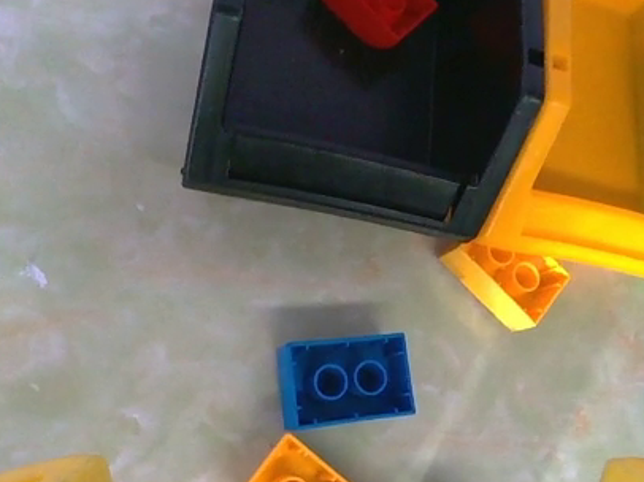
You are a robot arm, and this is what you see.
- Which side of the yellow lego at (506, 279) would you tap to send it toward the middle of the picture, left or right?
(a) right
(b) left
- a
- Splitting the photo down the middle, which half would be safe to throw away if the part of the orange container at (633, 248) is needed, left or right?
(a) left
(b) right
- a
- After trading the spots of the blue lego at (348, 379) and the yellow lego at (506, 279), which way would the blue lego at (348, 379) have moved in the picture, right or left?
(a) left
(b) right
- b
- If the picture loses rows of pixels from its top, does the yellow lego at (506, 279) outlast the blue lego at (348, 379)?
(a) no
(b) yes
- a
